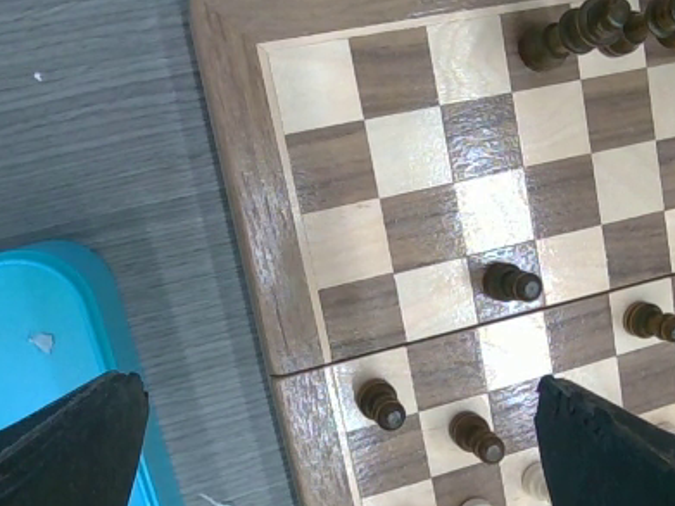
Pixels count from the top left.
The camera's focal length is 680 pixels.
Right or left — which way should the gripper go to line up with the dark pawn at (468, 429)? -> right
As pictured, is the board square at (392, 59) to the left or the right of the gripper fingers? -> right
